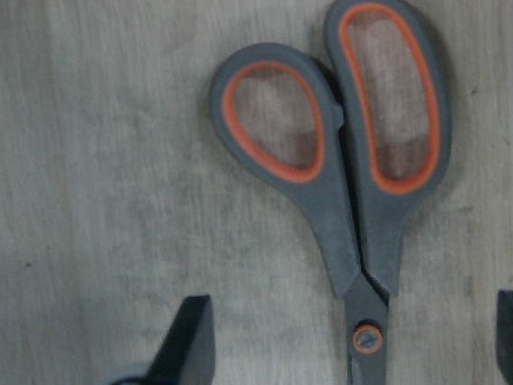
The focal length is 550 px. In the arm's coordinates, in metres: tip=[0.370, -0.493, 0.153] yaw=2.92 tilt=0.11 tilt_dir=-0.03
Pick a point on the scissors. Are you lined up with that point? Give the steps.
Scissors: at (351, 218)
Where the gripper would land: (355, 269)
Offset right in the picture ~ -0.001 m
Offset up in the picture ~ 0.019 m
Picture right, in the arm's axes = (cos(yaw), sin(yaw)) = (cos(2.92), sin(2.92)) = (-0.976, 0.220)
Picture up, in the arm's axes = (-sin(yaw), cos(yaw)) = (-0.220, -0.976)
Move = offset right * picture right + offset up * picture up = -0.001 * (-0.976, 0.220) + 0.019 * (-0.220, -0.976) = (-0.003, -0.019) m
Target = tip + move = (0.370, -0.493) + (-0.003, -0.019) = (0.367, -0.512) m
Length of the move = sqrt((-0.003)**2 + (-0.019)**2) = 0.019 m
Lined up (within 0.02 m)? 0.019 < 0.02, so yes
